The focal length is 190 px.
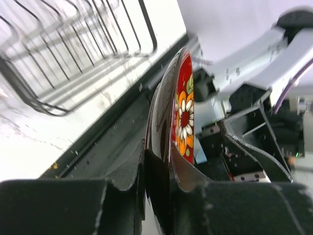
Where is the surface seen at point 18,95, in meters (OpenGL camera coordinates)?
(-0.214, 0.035, -0.287)

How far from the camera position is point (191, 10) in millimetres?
694

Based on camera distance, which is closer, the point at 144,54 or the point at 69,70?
the point at 69,70

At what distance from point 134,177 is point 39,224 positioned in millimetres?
46

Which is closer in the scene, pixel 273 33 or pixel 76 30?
pixel 76 30

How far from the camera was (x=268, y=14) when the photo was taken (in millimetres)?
604

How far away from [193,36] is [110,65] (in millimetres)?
447

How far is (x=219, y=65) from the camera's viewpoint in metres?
0.481

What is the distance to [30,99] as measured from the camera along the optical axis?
0.300 m

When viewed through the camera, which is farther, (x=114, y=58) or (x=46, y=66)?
(x=114, y=58)

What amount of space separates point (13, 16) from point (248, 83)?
42.0 centimetres

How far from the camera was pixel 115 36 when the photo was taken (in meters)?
0.435

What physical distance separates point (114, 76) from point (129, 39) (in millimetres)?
111

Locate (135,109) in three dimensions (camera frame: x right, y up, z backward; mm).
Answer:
(-61, 23, -486)

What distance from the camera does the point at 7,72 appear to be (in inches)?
10.90

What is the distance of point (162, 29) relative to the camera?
57.9cm

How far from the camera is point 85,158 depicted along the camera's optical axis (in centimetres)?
37.6

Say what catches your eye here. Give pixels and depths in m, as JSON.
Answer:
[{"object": "dish rack", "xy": [73, 44], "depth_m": 0.357}]
